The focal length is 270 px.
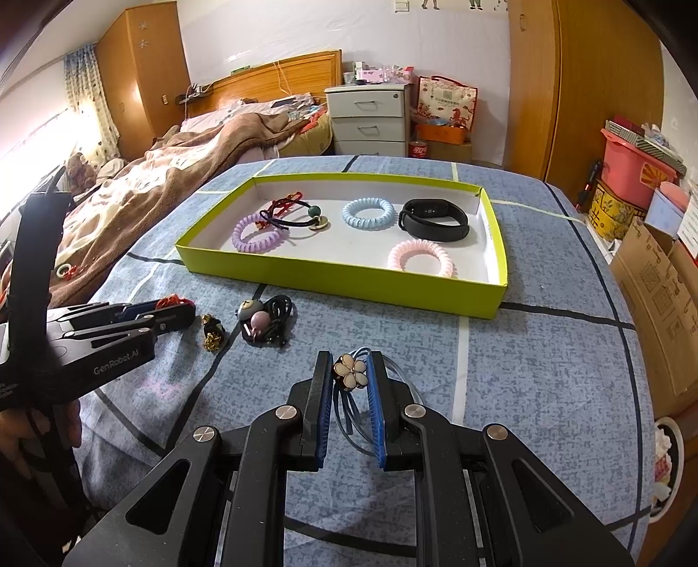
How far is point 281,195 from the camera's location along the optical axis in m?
0.31

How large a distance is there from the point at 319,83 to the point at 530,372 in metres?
1.83

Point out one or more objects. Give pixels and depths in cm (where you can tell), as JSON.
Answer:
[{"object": "brown blanket", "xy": [153, 192], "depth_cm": 62.8}, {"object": "tray", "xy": [349, 279], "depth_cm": 17.6}, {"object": "pink bin", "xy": [633, 162]}, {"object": "cream flower", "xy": [349, 371], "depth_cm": 11.0}]

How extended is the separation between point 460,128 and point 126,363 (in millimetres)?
1684

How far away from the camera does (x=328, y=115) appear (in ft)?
3.91

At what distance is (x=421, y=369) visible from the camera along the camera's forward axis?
0.490ft

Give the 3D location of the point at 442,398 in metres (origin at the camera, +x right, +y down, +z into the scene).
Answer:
(0.053, 0.059, 0.135)

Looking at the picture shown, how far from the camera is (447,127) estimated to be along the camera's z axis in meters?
1.23

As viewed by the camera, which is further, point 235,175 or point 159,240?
point 235,175

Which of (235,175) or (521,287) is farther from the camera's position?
(235,175)

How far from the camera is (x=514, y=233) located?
0.752ft

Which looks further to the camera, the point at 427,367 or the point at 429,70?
the point at 429,70

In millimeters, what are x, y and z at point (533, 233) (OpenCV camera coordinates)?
(193, -62, 226)

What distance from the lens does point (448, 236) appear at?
0.713 feet

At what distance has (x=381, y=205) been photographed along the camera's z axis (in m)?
0.27

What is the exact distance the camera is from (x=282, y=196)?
313 millimetres

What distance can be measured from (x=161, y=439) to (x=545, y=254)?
1.123 feet

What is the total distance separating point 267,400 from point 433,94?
1644 mm
